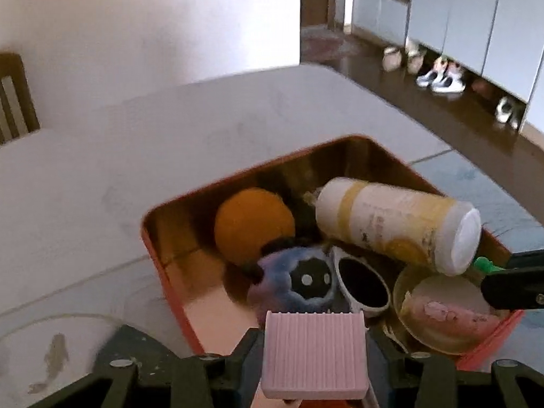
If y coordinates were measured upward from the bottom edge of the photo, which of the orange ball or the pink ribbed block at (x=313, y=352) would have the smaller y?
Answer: the pink ribbed block
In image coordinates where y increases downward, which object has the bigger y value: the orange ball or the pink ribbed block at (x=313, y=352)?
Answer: the pink ribbed block
